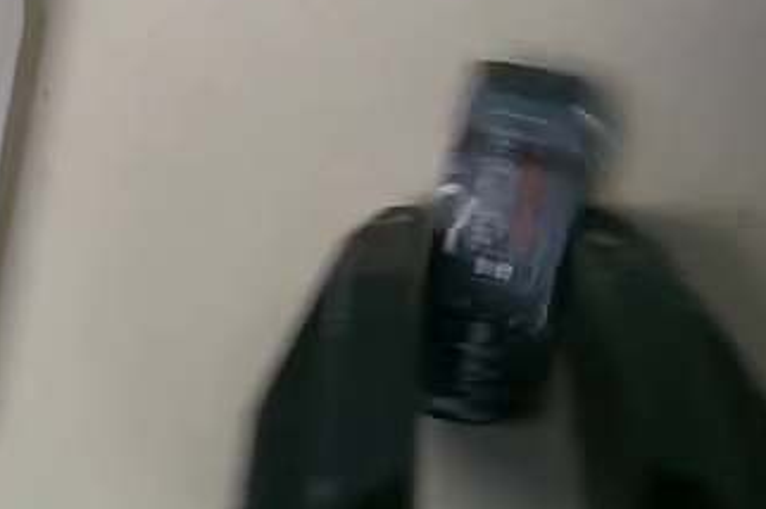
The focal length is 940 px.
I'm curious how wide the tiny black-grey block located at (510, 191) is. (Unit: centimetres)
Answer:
1.6
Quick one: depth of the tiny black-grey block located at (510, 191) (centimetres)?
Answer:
11.2
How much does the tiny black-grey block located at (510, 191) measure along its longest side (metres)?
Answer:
0.044
